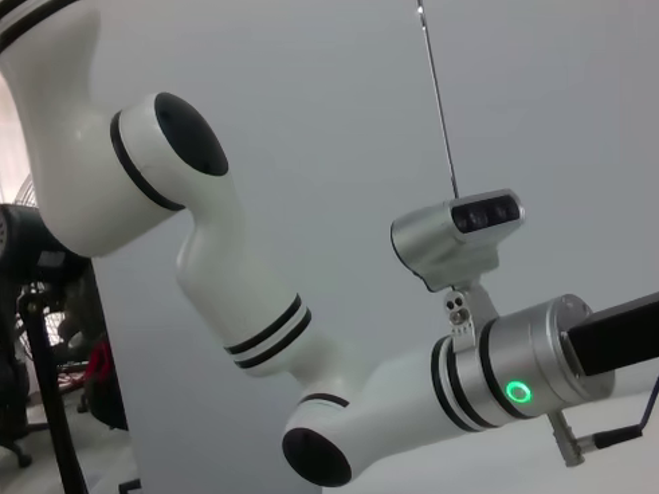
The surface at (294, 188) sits 85.0 cm from the camera.
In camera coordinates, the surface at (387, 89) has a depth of 83.9 cm.
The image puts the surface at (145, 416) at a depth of 88.3 cm.
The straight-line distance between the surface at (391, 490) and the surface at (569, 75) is 45.0 cm.
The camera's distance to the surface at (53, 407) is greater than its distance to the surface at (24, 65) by 88.6 cm.
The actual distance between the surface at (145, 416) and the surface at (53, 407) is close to 52.7 cm.
